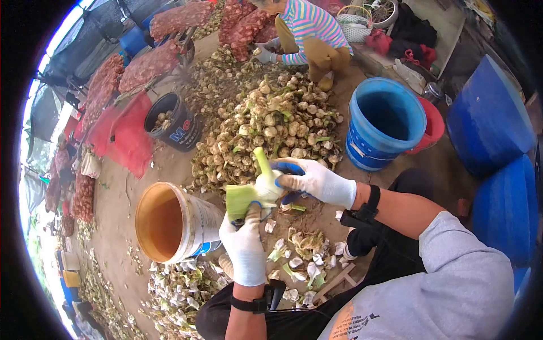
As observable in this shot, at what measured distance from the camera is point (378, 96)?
1.962 ft

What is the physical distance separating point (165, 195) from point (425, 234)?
2.738 feet

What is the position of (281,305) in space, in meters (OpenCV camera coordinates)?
(-0.012, 0.656, 0.698)

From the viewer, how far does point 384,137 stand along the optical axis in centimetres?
52.3

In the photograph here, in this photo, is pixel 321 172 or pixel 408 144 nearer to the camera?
pixel 321 172

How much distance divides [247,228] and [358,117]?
1.667ft

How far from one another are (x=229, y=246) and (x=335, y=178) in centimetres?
22.1

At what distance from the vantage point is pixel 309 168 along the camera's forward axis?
0.316m

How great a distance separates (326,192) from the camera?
29.6 centimetres

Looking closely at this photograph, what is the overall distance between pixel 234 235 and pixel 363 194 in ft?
0.778

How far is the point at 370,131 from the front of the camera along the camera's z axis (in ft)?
1.755

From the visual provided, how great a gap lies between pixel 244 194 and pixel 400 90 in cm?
75.4

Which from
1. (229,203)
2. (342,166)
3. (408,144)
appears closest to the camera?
(229,203)

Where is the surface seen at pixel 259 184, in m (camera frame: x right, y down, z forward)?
(-0.049, 0.019, 0.339)

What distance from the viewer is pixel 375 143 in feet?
1.813

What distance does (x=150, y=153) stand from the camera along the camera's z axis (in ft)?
3.470

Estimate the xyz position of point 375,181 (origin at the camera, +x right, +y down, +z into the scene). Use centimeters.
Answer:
(47.7, 3.7, 82.8)

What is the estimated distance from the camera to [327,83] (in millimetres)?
1033

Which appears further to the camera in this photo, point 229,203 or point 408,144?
point 408,144

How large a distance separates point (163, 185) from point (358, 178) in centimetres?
89.1

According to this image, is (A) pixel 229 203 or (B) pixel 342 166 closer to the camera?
(A) pixel 229 203

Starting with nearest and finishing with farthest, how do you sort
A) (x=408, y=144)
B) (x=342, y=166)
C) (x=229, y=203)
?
(x=229, y=203), (x=408, y=144), (x=342, y=166)

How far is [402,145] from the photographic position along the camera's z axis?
0.520 m
